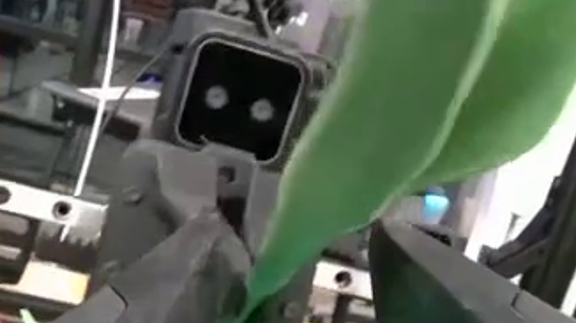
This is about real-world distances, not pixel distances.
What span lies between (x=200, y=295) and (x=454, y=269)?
3.6cm

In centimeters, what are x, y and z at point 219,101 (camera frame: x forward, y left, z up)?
(21.7, 2.6, 2.3)

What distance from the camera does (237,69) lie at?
0.704 feet

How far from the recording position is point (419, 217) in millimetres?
1212

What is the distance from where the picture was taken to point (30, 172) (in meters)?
0.19

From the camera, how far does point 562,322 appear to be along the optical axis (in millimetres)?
68

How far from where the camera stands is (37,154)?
0.19 meters

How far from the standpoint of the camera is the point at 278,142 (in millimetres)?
226

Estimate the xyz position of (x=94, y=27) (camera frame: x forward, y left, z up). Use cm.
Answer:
(106.6, 37.3, 25.8)

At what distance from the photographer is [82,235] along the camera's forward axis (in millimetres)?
192

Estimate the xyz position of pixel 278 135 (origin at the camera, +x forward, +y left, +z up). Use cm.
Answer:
(22.5, 0.4, 1.1)

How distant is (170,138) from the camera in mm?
215

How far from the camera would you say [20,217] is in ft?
0.62
